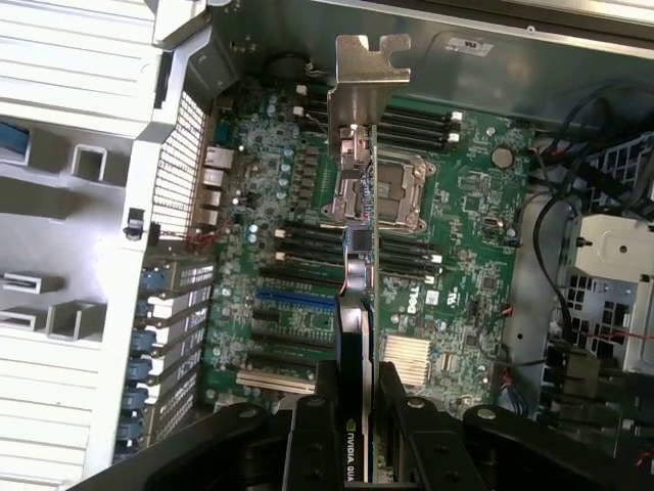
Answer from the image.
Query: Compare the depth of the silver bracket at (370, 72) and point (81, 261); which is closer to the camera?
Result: The silver bracket at (370, 72) is in front.
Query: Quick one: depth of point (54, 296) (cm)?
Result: Estimated at 40.1 centimetres.
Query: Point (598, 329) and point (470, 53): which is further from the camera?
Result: point (598, 329)
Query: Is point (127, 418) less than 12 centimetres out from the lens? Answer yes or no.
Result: no
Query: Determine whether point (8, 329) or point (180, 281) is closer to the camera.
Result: The nearer one is point (180, 281).
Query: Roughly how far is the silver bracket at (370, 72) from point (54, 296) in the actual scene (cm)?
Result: Just about 40.7 centimetres.
